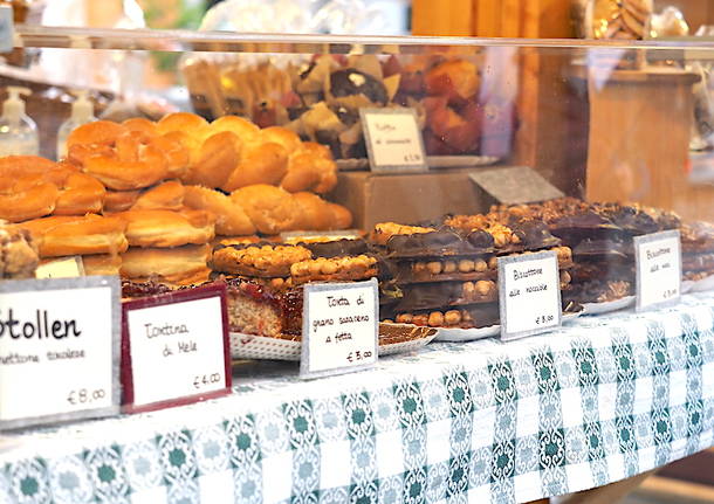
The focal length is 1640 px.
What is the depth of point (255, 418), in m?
1.75
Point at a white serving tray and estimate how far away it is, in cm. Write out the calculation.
Position in the image: (295, 347)
Endpoints: (232, 347), (436, 336)
Size in pixels = sqrt((436 - 232)**2 + (347 - 336)**2) = 204 px
Actual size ~ 23.1 cm
Depth = focal length * actual size / size in pixels = 1640 * 23.1 / 204 = 185.7 cm
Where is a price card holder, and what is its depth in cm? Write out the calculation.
Position in the image: (176, 349)
Endpoints: (136, 412), (214, 284)
Size in pixels = sqrt((214 - 136)**2 + (412 - 284)**2) = 150 px
Actual size ~ 15.6 cm
Depth = focal length * actual size / size in pixels = 1640 * 15.6 / 150 = 170.6 cm
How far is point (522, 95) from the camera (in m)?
2.39
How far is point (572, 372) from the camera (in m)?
2.03
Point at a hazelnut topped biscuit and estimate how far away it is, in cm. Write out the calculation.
Position in the image: (259, 260)
Endpoints: (212, 261), (311, 257)
Size in pixels = sqrt((311 - 212)**2 + (261 - 257)**2) = 99 px
Actual size ~ 11.8 cm
Depth = focal length * actual size / size in pixels = 1640 * 11.8 / 99 = 195.5 cm
